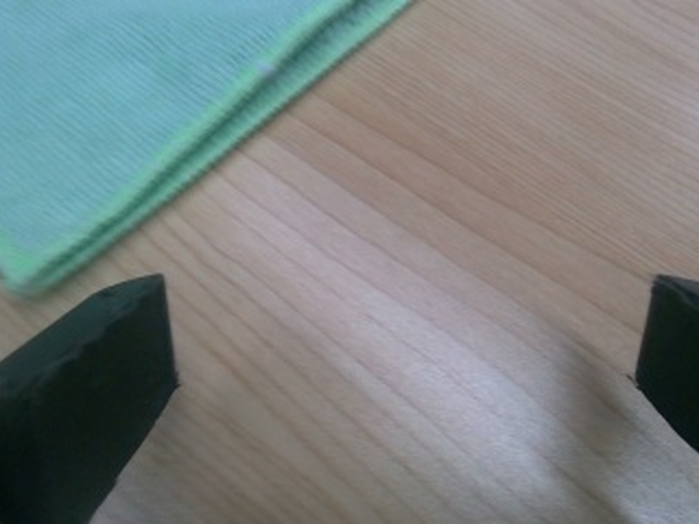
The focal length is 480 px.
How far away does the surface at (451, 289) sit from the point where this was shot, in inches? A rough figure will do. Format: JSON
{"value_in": 5}
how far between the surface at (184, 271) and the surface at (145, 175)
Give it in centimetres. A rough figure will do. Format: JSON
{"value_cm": 3}
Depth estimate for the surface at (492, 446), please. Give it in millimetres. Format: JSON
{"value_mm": 101}
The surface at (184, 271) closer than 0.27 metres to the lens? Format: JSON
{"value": true}
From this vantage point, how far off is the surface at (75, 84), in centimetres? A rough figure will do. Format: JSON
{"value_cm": 15}
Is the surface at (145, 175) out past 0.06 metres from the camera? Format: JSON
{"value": true}
